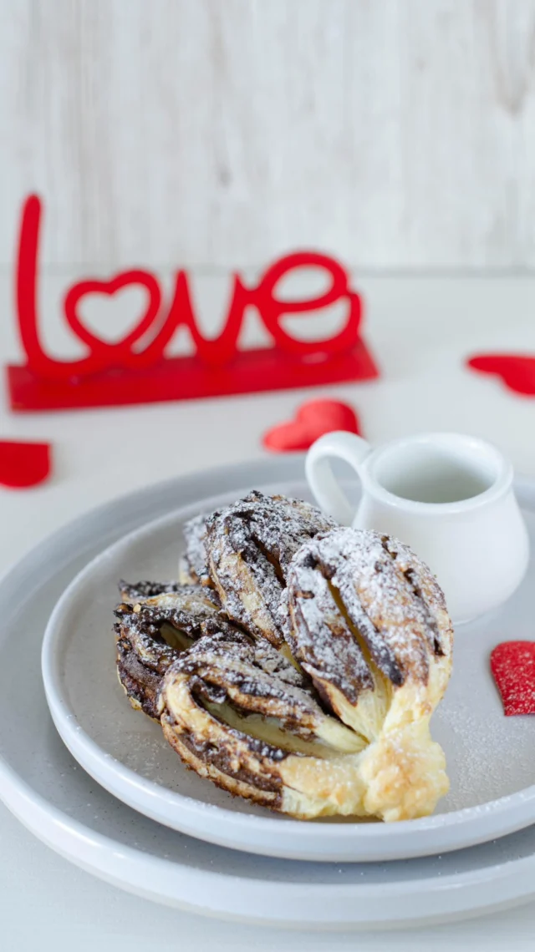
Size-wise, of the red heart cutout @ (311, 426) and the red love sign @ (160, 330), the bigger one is the red love sign.
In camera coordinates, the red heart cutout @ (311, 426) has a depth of 841 millimetres.
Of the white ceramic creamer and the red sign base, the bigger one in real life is the red sign base.
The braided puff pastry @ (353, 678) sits 598 millimetres from the camera.
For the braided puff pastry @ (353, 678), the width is 102 millimetres.
